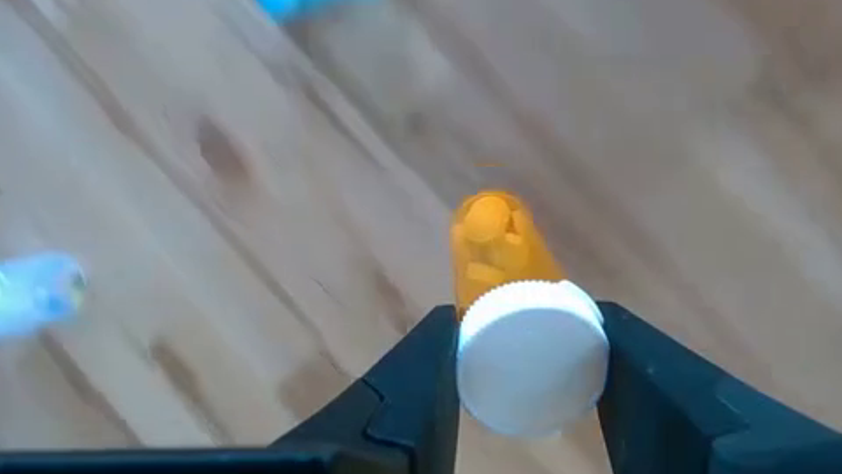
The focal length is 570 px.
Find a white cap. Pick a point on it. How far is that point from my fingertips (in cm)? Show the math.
Where the fingertips would meet: at (528, 329), depth ≈ 10.9 cm
White cap: at (530, 360), depth ≈ 9.0 cm
Ahead = object depth - fingertip depth = 9.0 - 10.9 = -1.9 cm
Right of the fingertips ≈ -0.2 cm
Down from the fingertips ≈ 0.2 cm
Total distance = sqrt(ahead^2 + right^2 + down^2) = sqrt((-1.9)^2 + (-0.2)^2 + 0.2^2) = 1.9 cm
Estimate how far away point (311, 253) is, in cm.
26.5
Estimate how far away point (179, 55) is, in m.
0.27
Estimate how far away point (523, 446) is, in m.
0.25
